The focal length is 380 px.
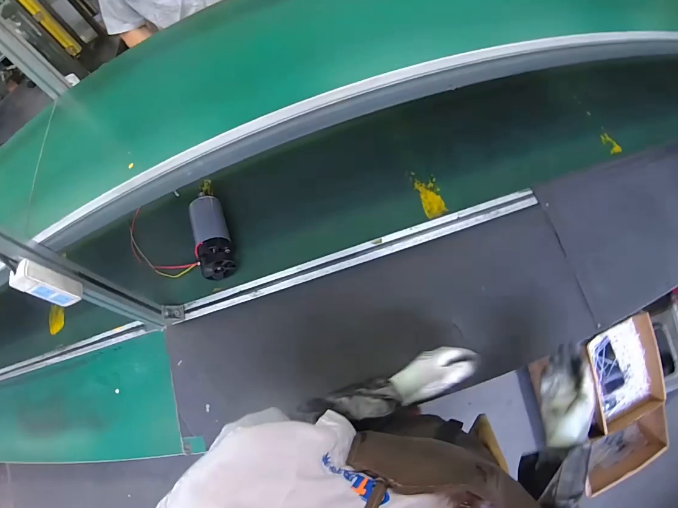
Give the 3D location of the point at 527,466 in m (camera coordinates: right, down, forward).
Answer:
(0.274, 0.283, 0.411)

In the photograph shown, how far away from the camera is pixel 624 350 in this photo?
0.902 metres

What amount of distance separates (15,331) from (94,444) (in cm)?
53.1

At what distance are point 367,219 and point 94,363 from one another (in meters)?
0.778

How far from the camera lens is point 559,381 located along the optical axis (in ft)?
1.567

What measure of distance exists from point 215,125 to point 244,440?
2.272ft

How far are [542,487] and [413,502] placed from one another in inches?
11.57

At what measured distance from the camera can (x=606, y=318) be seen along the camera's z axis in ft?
2.050

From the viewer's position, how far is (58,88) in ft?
1.952

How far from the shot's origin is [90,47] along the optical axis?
110.4cm

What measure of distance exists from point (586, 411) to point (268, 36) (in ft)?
2.866

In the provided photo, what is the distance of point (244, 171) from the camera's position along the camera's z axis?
901 millimetres

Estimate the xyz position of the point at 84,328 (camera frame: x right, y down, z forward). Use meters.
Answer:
(-0.689, 0.199, 0.838)

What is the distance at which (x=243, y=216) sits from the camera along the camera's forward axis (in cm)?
85.0

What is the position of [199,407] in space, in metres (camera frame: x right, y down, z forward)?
(-0.288, 0.324, 0.703)

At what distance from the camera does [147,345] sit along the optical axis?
0.783 meters

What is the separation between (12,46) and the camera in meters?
0.457
